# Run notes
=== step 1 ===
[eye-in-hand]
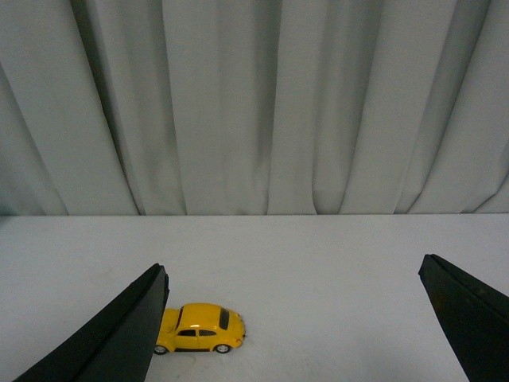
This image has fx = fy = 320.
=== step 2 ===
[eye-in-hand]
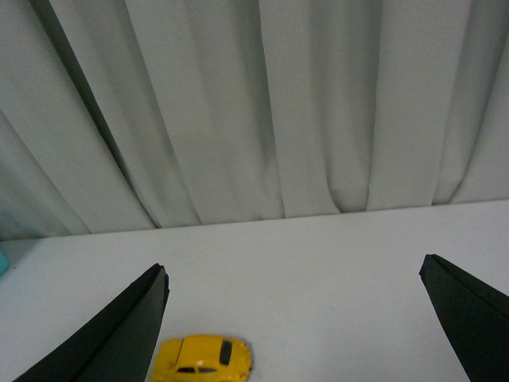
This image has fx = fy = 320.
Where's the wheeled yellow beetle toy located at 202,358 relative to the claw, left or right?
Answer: Left
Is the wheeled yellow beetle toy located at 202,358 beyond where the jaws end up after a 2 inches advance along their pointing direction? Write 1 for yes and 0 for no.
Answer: 1
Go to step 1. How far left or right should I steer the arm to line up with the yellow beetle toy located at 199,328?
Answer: 2.7 inches to the left
